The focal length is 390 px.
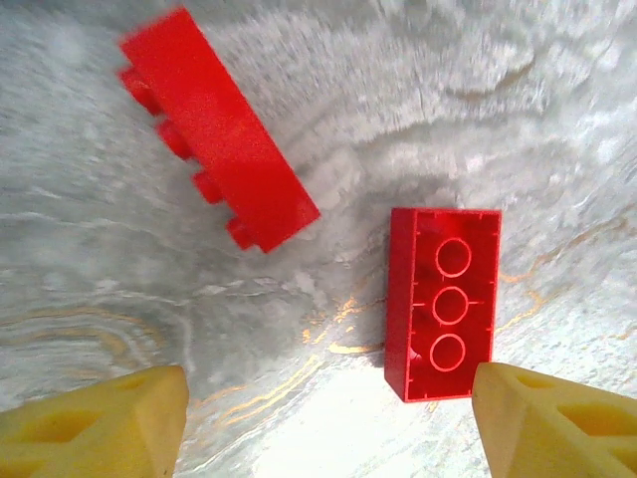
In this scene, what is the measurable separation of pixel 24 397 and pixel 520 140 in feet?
0.649

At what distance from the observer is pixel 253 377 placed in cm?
14.0

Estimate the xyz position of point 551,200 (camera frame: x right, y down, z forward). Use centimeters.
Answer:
(9.3, -1.6, 15.8)

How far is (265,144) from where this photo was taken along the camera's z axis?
10.5 cm

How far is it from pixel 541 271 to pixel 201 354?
138 millimetres

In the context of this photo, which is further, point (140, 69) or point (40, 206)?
point (40, 206)

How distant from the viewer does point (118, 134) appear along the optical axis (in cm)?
12.3

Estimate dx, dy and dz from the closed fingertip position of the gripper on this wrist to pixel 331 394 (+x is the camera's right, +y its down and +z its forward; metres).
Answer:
(0.002, 0.023, 0.054)

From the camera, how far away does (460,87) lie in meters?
0.146

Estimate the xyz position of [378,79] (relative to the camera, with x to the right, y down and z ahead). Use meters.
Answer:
(0.020, -0.057, 0.139)

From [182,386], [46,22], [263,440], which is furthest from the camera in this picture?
[263,440]

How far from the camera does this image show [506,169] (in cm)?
15.3

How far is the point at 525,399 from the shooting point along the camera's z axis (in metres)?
0.070

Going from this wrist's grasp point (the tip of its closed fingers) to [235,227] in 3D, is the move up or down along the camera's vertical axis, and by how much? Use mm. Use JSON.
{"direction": "up", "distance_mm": 38}

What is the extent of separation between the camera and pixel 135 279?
12.9cm

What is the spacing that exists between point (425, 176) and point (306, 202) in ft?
0.190

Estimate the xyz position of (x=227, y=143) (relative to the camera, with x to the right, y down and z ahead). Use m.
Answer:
(-0.025, -0.025, 0.104)

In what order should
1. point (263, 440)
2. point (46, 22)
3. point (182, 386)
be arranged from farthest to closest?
point (263, 440), point (46, 22), point (182, 386)

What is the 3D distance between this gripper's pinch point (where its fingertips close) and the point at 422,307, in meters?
0.052

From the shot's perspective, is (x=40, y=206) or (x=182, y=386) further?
(x=40, y=206)

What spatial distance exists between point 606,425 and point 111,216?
138 mm

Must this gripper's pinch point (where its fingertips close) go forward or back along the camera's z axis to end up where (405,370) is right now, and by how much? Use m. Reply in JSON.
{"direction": "forward", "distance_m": 0.035}

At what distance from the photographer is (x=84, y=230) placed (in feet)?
0.407

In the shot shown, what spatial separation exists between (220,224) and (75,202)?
0.149 feet

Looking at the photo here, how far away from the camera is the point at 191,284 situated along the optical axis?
0.132 meters

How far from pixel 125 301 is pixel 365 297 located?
0.083m

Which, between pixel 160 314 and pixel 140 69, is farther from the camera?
pixel 160 314
